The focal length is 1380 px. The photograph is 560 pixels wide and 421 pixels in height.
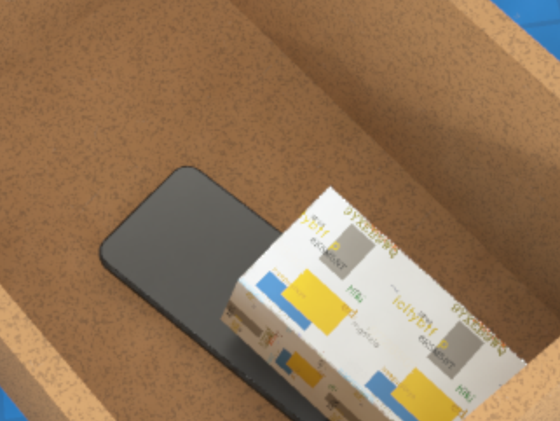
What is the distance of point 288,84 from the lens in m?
0.800

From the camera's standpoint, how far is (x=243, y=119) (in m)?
0.790

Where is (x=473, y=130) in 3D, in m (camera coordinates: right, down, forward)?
(0.094, -0.039, 0.679)

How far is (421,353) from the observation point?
2.092ft

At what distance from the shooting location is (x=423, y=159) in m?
0.747

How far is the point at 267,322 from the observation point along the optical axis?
0.650 metres

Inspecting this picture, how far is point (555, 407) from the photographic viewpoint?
1.917ft

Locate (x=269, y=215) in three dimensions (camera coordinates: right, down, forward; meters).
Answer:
(-0.006, 0.003, 0.762)

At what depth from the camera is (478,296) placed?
0.739 metres

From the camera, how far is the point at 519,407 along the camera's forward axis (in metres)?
0.535

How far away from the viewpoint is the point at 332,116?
791mm
